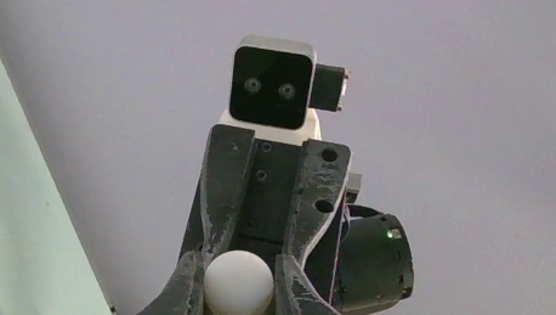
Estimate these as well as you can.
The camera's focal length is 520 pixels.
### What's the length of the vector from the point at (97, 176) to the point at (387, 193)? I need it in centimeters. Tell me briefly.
Straight line: 48.6 cm.

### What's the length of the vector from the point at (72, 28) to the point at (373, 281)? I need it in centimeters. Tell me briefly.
Straight line: 76.4 cm.

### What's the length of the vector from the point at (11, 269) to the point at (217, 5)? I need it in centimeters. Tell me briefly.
Straight line: 50.2 cm.

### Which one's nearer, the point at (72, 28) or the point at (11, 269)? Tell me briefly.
I'd say the point at (11, 269).

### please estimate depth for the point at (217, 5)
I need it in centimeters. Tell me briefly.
85.3 cm, roughly.

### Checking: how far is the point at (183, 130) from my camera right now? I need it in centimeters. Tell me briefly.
I'd estimate 86.6 cm.

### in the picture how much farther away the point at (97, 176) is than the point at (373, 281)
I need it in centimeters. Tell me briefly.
About 58.1 cm.

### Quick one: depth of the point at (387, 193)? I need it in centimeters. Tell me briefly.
The point at (387, 193) sits about 82.7 cm away.

